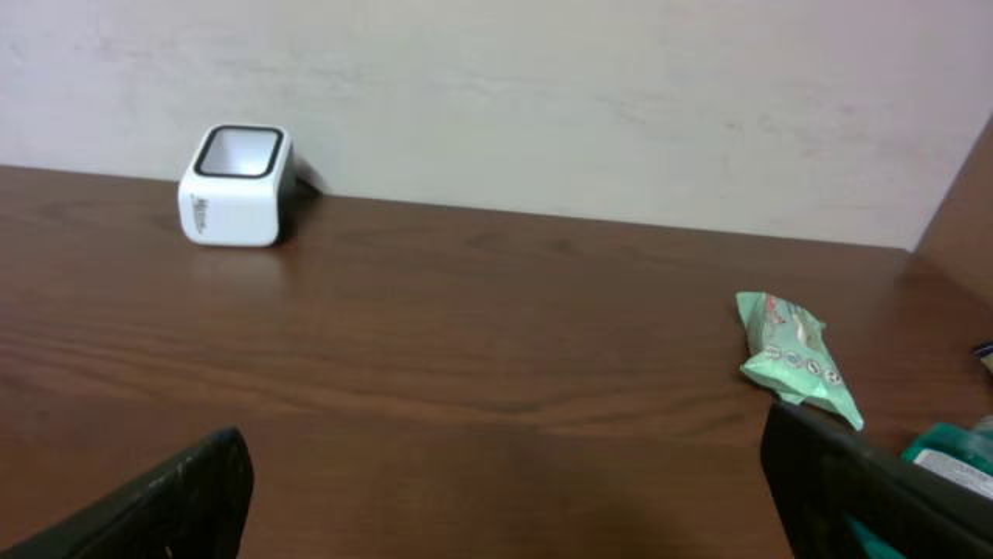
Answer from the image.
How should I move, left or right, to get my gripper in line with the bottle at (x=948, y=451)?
Easy: right.

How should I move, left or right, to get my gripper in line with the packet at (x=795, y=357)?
Easy: right.

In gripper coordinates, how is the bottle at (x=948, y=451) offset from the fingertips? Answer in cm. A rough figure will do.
It's 27 centimetres right, 15 centimetres down and 16 centimetres forward.

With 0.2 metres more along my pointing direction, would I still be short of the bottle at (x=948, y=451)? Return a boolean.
false

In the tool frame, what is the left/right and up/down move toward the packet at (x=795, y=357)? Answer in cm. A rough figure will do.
The alignment correction needed for the packet at (x=795, y=357) in the gripper's frame is 22 centimetres right and 13 centimetres down.

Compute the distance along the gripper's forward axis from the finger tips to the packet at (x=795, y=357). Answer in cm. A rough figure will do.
The packet at (x=795, y=357) is 24 centimetres ahead.

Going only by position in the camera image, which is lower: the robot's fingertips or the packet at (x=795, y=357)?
In the camera image, the robot's fingertips appear lower than the packet at (x=795, y=357).

